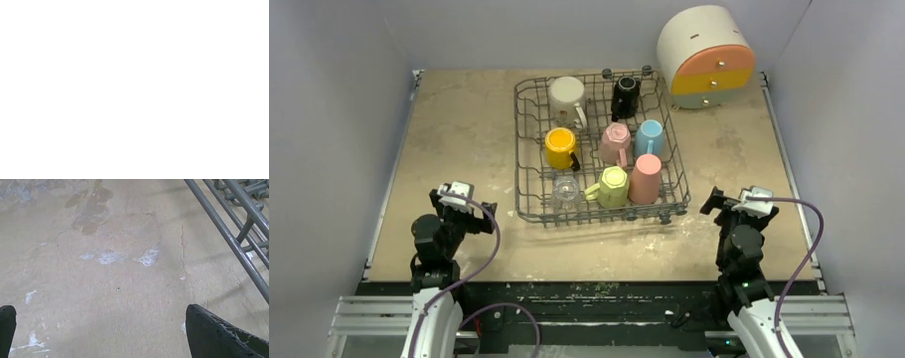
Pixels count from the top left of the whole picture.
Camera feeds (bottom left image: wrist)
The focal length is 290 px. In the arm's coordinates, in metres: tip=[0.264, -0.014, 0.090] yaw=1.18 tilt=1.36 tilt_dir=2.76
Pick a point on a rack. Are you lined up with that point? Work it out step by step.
Rack: pixel (245, 225)
Spot straight below the gripper: (108, 349)
Offset right in the image ≈ 0.086 m
Offset up in the image ≈ 0.052 m
Image right, in the arm's axes = (cos(yaw), sin(yaw)) = (cos(1.18), sin(1.18)) = (0.381, 0.925)
Image up, in the arm's axes = (-sin(yaw), cos(yaw)) = (-0.925, 0.381)
Move = offset right × image right + offset up × image up = 0.086 × (0.381, 0.925) + 0.052 × (-0.925, 0.381) = (-0.015, 0.099) m
Goal = tip + move = (0.264, -0.014) + (-0.015, 0.099) = (0.249, 0.085) m
Length of the move = √((-0.015)² + 0.099²) = 0.100 m
Lined up (within 0.02 m)? 0.100 ≥ 0.02, so no
